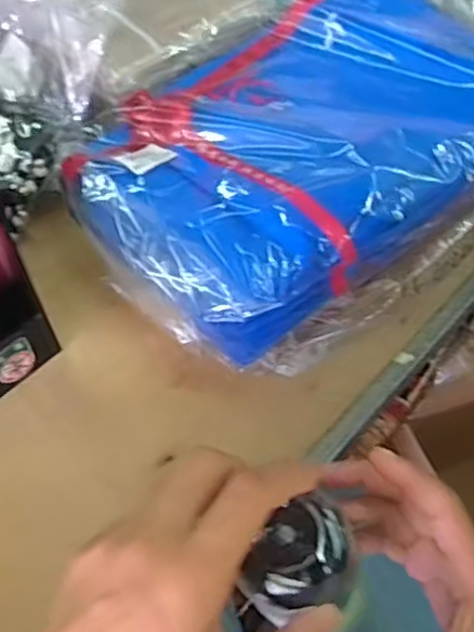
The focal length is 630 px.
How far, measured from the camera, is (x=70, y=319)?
0.509 m

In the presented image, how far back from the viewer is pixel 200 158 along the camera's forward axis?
43.7cm

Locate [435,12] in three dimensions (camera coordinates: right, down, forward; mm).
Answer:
(164, -251, 516)

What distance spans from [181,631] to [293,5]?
0.457 m

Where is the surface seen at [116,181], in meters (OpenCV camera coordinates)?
(-0.081, -0.090, 0.417)

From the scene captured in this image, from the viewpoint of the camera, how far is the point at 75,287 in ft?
1.718

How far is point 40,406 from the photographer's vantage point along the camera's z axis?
46.4 cm

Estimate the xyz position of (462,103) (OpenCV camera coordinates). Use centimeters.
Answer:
(16.8, -15.8, 46.7)

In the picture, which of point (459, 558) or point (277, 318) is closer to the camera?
point (459, 558)

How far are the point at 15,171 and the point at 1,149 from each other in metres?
0.024

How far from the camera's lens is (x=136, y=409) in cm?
47.0

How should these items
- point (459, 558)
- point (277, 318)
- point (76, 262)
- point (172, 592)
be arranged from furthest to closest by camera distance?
point (76, 262)
point (277, 318)
point (459, 558)
point (172, 592)

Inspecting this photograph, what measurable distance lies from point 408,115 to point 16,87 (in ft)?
1.089

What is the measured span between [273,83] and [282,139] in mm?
60

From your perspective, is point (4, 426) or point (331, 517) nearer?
point (331, 517)

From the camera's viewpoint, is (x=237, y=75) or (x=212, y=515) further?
(x=237, y=75)

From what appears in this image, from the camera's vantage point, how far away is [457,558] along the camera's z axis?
293 mm

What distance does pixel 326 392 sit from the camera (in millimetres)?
468

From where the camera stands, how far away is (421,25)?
50.3 centimetres

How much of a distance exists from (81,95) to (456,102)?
0.957 feet

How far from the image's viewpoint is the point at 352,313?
46.3 cm

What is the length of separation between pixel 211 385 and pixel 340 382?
3.74 inches

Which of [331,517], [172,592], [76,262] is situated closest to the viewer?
[172,592]
